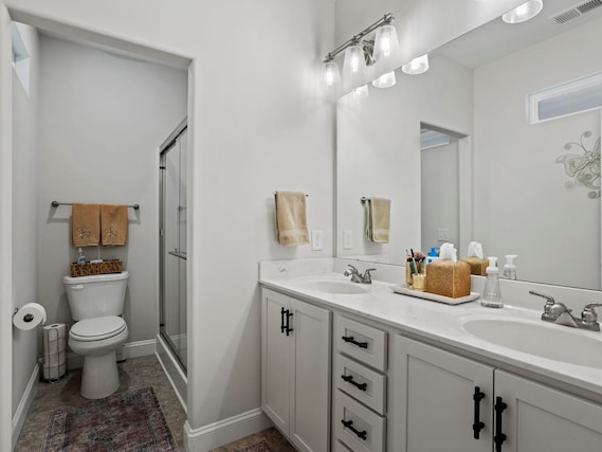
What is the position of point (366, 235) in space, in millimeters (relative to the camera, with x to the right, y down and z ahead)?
(412, 60, 2040)

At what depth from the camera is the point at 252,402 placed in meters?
1.87

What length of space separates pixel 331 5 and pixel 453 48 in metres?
1.09

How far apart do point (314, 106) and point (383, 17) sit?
0.61 m

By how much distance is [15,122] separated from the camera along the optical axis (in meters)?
1.86

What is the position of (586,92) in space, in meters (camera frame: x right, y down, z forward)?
(0.98, -0.46, 1.10)

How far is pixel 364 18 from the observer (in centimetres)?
201

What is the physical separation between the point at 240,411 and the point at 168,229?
1548mm

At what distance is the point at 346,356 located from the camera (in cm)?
128

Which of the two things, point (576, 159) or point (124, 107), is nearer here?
point (576, 159)

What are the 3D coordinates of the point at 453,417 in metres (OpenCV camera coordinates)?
(0.42, 0.53, 0.89)

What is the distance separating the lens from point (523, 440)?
0.75 m

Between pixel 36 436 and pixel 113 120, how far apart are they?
7.66ft

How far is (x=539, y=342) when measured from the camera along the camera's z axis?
102 cm

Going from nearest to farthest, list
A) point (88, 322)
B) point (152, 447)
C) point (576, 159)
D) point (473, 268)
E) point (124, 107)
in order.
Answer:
point (576, 159)
point (473, 268)
point (152, 447)
point (88, 322)
point (124, 107)

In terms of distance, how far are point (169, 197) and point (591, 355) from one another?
271 centimetres

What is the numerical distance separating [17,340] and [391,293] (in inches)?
77.4

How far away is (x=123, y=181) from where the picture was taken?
290 centimetres

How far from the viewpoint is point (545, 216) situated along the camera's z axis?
1.21 meters

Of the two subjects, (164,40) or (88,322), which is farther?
(88,322)

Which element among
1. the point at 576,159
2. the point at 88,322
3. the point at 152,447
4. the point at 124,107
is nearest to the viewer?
the point at 576,159

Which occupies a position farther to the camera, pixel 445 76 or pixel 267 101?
pixel 267 101

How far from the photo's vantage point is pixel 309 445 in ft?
4.78
